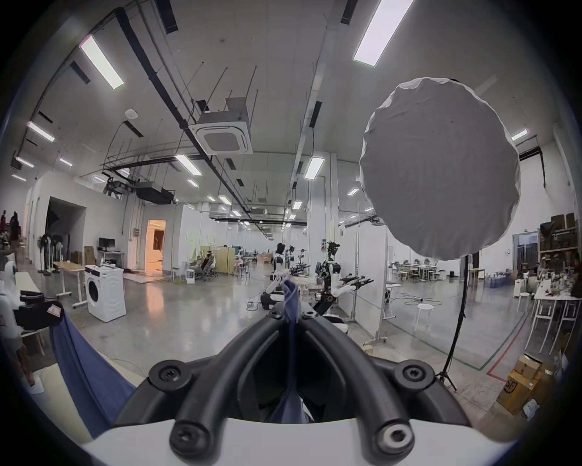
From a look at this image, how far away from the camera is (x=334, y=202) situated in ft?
20.024

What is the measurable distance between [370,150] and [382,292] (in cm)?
208.6

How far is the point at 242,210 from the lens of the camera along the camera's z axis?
804.8 cm

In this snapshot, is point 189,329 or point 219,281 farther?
point 219,281

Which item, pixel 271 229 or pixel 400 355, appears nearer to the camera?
pixel 400 355

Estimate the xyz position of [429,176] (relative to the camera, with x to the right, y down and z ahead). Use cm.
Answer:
(59.6, -24.3, 55.6)

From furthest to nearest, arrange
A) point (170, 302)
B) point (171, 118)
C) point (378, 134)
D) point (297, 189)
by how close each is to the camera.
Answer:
point (297, 189)
point (171, 118)
point (170, 302)
point (378, 134)

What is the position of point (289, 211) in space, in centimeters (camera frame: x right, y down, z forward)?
(-5.1, -102.6, 803.1)

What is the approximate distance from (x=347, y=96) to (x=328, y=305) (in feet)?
15.536

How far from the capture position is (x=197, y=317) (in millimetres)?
2877

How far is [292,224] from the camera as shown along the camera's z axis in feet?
25.137

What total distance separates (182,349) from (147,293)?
3.100 metres

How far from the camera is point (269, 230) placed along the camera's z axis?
7.815m

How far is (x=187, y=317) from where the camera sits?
2787 millimetres

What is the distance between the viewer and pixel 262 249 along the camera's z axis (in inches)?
300.88

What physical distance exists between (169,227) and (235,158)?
402.7 centimetres

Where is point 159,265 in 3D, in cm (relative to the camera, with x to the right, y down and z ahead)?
(-558.1, 134.9, 587.4)

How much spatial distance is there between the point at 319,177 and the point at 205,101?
4.714 m

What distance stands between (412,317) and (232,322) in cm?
384.1

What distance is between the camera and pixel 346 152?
5.975 meters

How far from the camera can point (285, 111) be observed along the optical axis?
4.232 meters

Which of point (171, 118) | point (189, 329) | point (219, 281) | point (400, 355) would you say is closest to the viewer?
point (400, 355)
